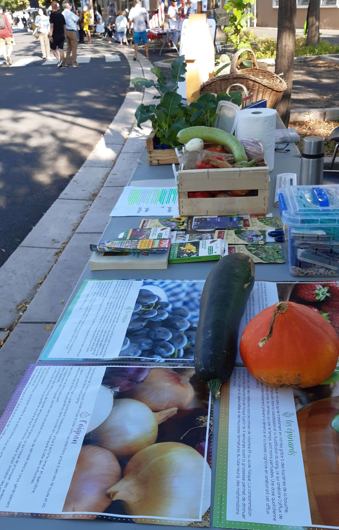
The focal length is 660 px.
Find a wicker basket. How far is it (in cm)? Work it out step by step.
Position in the image: (250, 80)
Edge pixels: (203, 83), (286, 87)
Size in pixels = √((286 − 203)² + (87 − 83)²) = 83 px
Physical size ≈ 39.9 cm
Distance from the camera = focal length × physical size / size in pixels = 660 × 39.9 / 83 = 317.3 cm
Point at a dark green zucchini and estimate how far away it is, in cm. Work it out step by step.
Position in the image: (222, 318)
Edge pixels: (213, 397), (235, 254)
Size in pixels = √((235 − 213)² + (397 − 254)²) = 145 px
Physical size ≈ 35.2 cm
Distance from the camera = focal length × physical size / size in pixels = 660 × 35.2 / 145 = 160.2 cm
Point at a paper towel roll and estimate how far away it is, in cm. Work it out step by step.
Position in the image: (259, 130)
Edge pixels: (248, 108), (273, 168)
Size in pixels = √((273 − 248)² + (168 − 108)²) = 65 px
Physical size ≈ 23.4 cm
Distance from the camera = focal length × physical size / size in pixels = 660 × 23.4 / 65 = 237.6 cm
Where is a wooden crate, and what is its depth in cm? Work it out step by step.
Position in the image: (223, 184)
Edge pixels: (178, 193), (269, 190)
Size in pixels = √((269 − 178)² + (193 − 190)²) = 91 px
Physical size ≈ 29.9 cm
Distance from the camera = focal length × physical size / size in pixels = 660 × 29.9 / 91 = 216.9 cm
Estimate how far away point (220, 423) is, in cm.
145.9
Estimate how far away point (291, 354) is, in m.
1.459
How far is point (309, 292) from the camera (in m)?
1.773
